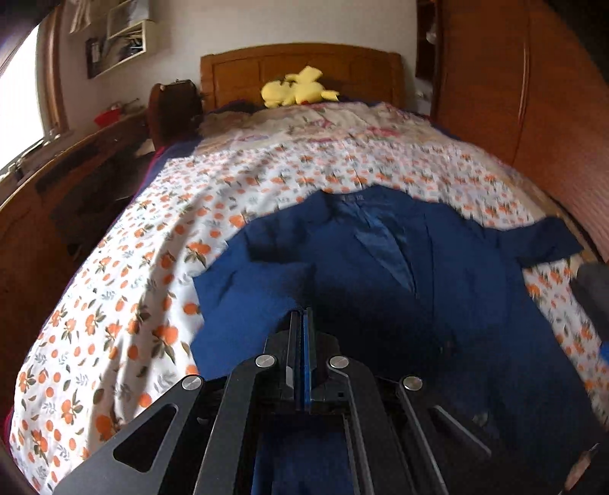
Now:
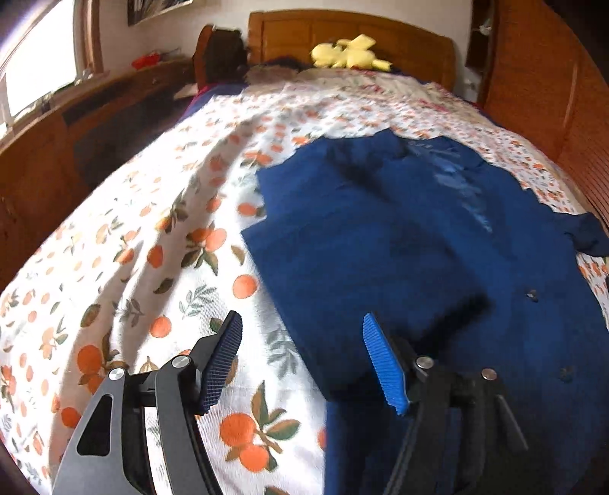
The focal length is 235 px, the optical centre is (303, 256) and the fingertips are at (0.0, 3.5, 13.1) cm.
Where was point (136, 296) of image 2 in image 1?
[125, 381]
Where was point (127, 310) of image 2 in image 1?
[122, 391]
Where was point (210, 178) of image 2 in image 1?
[162, 277]
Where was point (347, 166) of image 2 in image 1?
[271, 250]
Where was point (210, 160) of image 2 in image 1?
[161, 258]
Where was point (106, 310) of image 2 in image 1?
[108, 391]
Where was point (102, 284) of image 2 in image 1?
[101, 373]
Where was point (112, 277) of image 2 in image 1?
[106, 368]
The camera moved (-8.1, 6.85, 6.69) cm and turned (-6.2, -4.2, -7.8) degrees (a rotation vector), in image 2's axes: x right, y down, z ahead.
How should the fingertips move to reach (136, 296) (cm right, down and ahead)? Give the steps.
Same point in image 1: (125, 381)
Lens distortion: too large to triangulate
Depth ≈ 16.1 cm
Right of the camera ≈ -14.3 cm
Down from the camera ≈ 3.4 cm
From the fingertips = (right, down, depth) - fingertips = (-14.3, 3.4, 16.1) - (0.0, 3.5, 13.1) = (-14.3, -0.1, 3.0) cm
Between the fingers? no
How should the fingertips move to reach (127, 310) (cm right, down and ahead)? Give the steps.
Same point in image 1: (122, 391)
Lens distortion: too large to triangulate
Depth ≈ 15.1 cm
Right of the camera ≈ -14.7 cm
Down from the camera ≈ 4.5 cm
From the fingertips = (right, down, depth) - fingertips = (-14.7, 4.5, 15.1) - (0.0, 3.5, 13.1) = (-14.7, 1.0, 2.0) cm
Between the fingers? no
